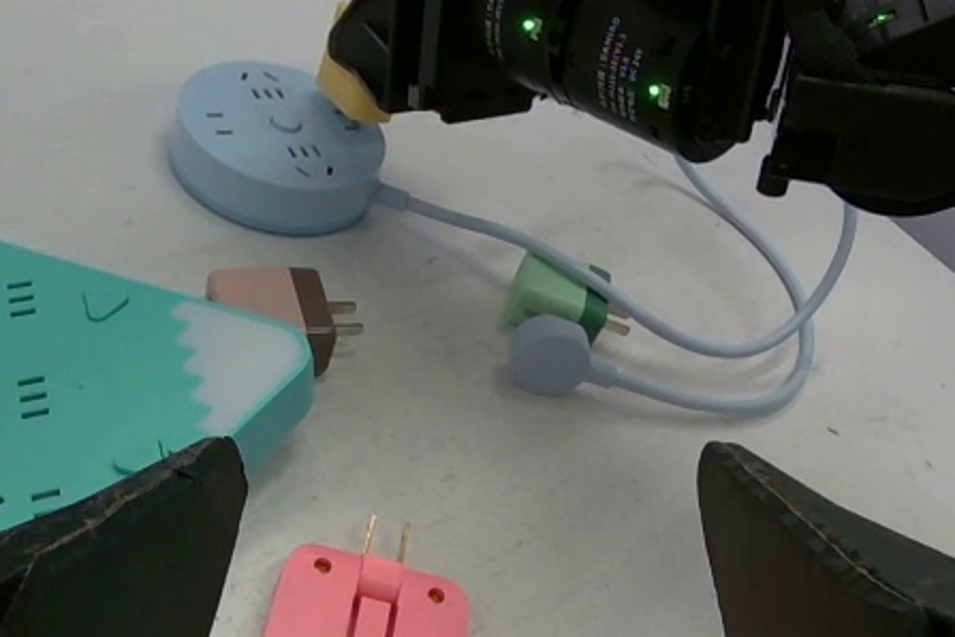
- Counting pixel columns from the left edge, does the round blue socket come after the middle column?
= no
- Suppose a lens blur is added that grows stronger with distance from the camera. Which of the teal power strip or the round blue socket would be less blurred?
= the teal power strip
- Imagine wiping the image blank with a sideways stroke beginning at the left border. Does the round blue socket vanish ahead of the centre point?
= yes
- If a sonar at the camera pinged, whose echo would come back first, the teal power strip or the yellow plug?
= the teal power strip
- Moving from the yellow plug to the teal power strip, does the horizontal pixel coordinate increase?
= no
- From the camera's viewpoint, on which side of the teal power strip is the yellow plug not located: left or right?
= left
